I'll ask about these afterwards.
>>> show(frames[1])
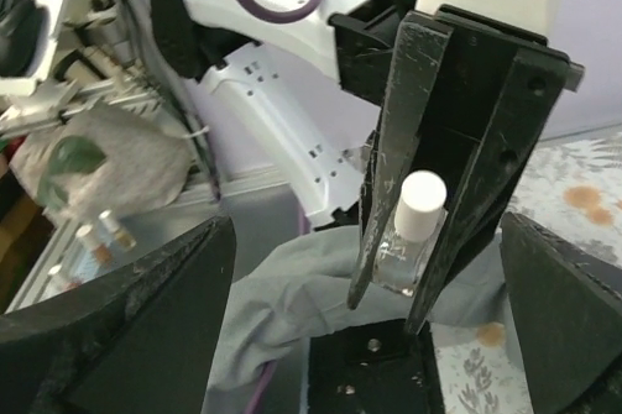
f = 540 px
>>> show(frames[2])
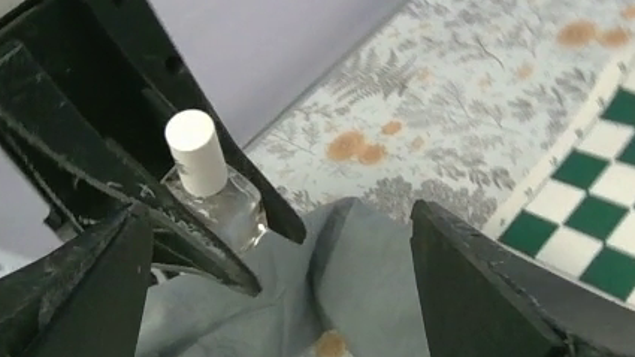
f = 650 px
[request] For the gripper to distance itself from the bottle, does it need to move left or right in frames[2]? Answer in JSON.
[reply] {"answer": "right"}
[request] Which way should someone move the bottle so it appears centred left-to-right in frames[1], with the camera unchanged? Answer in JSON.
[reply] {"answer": "left"}
